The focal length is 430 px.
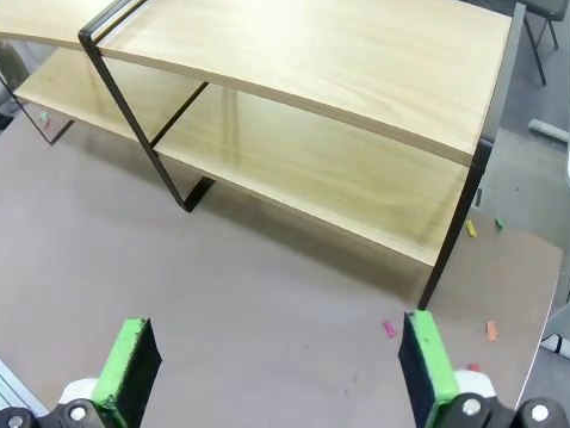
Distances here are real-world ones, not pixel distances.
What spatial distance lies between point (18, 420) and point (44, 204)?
0.80 meters

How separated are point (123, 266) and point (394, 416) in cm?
46.9

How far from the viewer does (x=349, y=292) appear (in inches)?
23.38

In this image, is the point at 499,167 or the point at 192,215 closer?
the point at 192,215

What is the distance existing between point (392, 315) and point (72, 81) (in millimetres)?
666

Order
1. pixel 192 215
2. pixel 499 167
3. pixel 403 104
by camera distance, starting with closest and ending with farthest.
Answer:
pixel 403 104 → pixel 192 215 → pixel 499 167

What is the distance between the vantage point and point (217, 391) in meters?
0.54

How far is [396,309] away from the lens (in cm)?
57.2

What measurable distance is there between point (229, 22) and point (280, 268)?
0.36 meters

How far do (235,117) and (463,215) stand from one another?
0.35m

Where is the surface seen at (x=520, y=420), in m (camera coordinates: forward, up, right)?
(0.078, -0.046, 0.053)

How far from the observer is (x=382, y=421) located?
495 millimetres

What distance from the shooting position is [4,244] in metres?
0.72

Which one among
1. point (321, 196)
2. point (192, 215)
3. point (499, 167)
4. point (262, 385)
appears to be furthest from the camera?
point (499, 167)

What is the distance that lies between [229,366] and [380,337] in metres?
0.21

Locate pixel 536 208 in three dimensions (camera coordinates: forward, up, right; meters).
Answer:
(1.483, 0.025, 0.979)

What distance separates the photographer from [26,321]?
0.63m

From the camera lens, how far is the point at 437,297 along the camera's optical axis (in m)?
0.57

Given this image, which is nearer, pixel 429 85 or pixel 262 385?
pixel 429 85

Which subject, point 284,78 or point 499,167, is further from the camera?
point 499,167

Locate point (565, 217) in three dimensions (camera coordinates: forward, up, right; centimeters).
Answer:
(143.8, -1.2, 110.1)

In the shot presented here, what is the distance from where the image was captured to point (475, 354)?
1.703 ft

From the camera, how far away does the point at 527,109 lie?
1.76 meters
